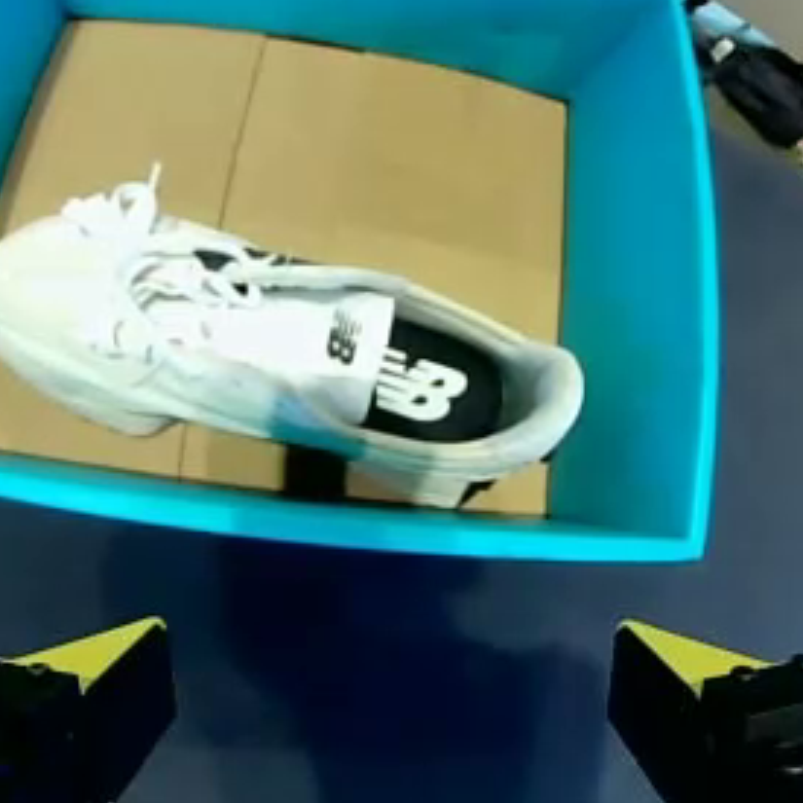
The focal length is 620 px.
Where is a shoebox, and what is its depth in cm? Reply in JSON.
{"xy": [357, 159], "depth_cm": 34.9}
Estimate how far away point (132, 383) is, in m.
0.24
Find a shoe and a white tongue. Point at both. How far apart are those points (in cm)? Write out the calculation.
Shoe: at (135, 316), depth ≈ 22.7 cm
White tongue: at (325, 340), depth ≈ 23.5 cm
Difference in the image plane ≈ 7.7 cm
Depth difference = 23.5 - 22.7 = 0.8 cm
Distance = sqrt(difference in the image plane^2 + depth difference^2) = sqrt(7.7^2 + 0.8^2) = 7.7 cm
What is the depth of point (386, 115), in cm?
35.5
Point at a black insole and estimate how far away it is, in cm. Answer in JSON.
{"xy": [442, 383], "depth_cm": 29.7}
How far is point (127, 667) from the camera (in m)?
0.09
